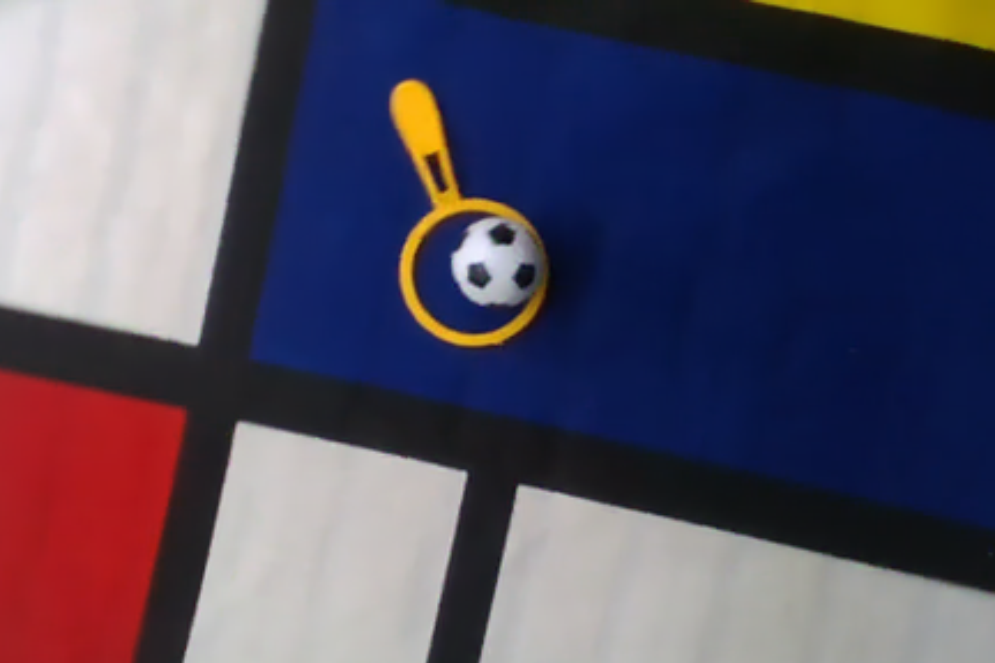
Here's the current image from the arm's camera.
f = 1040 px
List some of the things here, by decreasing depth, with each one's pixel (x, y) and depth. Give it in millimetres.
yellow plastic magnifying glass: [415, 113], 426 mm
small soccer ball: [496, 263], 394 mm

